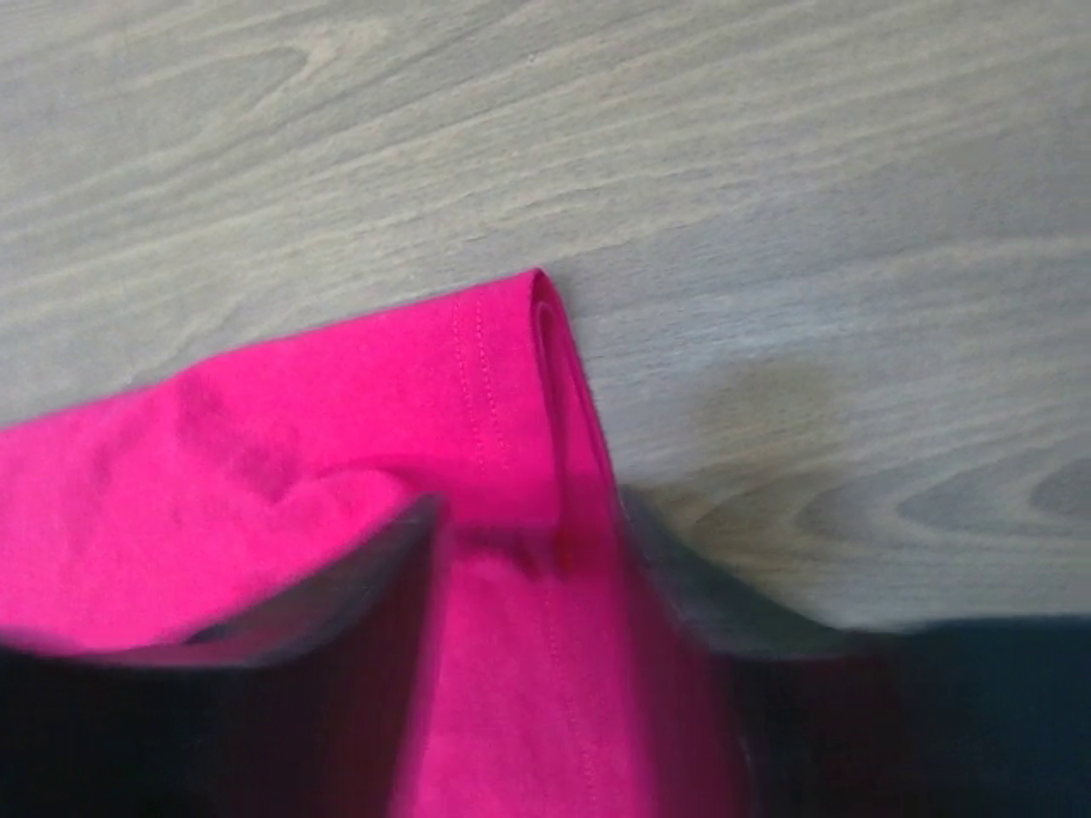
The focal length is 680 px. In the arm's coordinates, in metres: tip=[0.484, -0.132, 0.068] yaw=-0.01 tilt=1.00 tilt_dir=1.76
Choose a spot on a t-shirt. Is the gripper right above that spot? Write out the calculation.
T-shirt: at (343, 428)
Where the gripper would land: (559, 498)
Offset right in the picture ≈ -0.062 m
Offset up in the picture ≈ 0.019 m
Picture right, in the arm's axes = (cos(yaw), sin(yaw)) = (cos(-0.01), sin(-0.01)) = (1.000, -0.010)
Picture up, in the arm's axes = (-sin(yaw), cos(yaw)) = (0.010, 1.000)
Move = offset right * picture right + offset up * picture up = -0.062 * (1.000, -0.010) + 0.019 * (0.010, 1.000) = (-0.062, 0.020) m
New position = tip + move = (0.484, -0.132) + (-0.062, 0.020) = (0.422, -0.112) m
Length of the move = sqrt((-0.062)^2 + 0.020^2) = 0.065 m
Lined up (within 0.02 m)? 0.065 >= 0.02, so no
